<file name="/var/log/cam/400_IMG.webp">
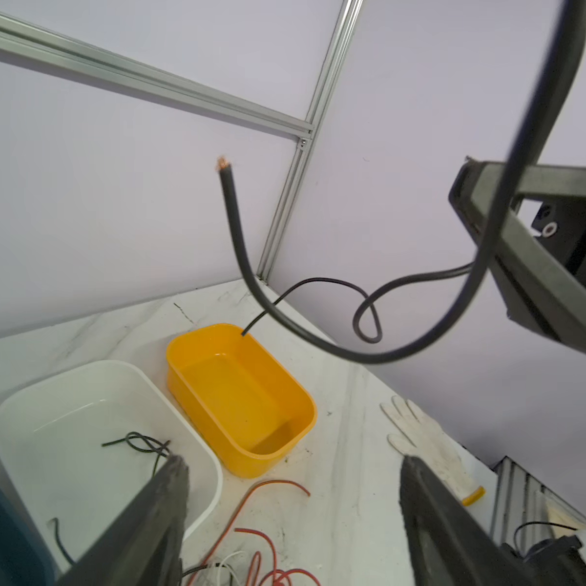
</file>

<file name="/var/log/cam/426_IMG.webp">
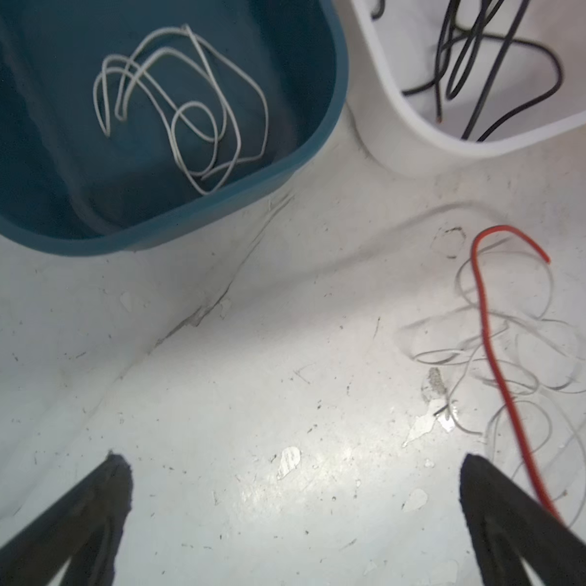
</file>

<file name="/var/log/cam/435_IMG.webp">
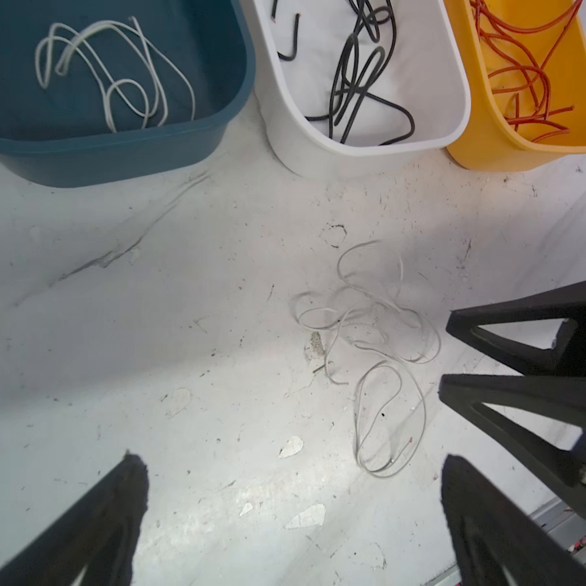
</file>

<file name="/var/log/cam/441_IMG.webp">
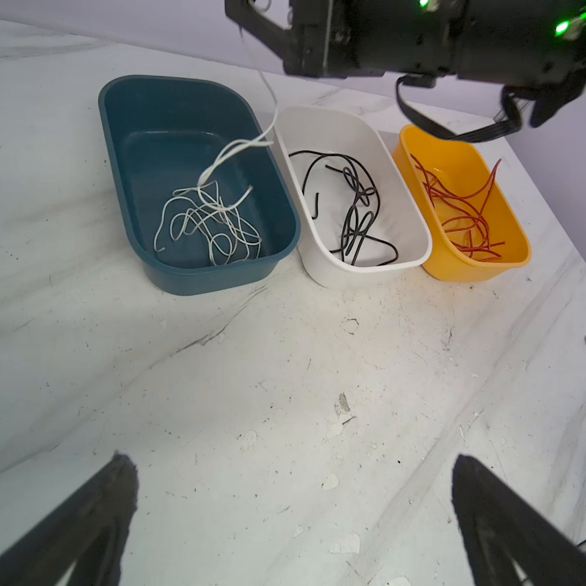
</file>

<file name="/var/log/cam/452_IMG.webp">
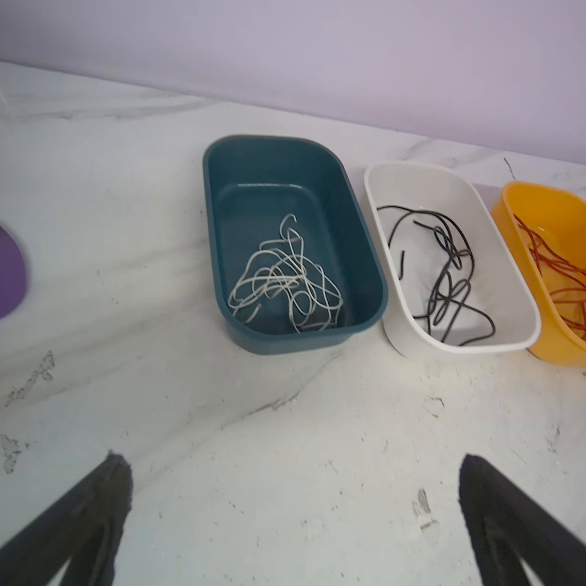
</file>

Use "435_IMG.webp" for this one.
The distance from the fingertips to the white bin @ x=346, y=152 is 17.7 cm.
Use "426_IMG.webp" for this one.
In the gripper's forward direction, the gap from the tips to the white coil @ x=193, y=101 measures 15.8 cm.
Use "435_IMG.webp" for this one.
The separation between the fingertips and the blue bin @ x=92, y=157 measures 17.1 cm.
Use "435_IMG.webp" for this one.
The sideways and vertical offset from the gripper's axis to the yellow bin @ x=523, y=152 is 20.0 cm to the right and 5.8 cm up.
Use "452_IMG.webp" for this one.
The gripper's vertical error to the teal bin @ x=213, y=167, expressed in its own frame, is 3.5 cm up.
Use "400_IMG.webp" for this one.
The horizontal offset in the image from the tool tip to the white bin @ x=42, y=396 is 30.5 cm to the left.
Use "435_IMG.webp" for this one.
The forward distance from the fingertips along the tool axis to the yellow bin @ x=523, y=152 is 24.3 cm.
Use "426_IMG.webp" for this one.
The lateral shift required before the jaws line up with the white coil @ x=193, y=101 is 5.9 cm to the left.
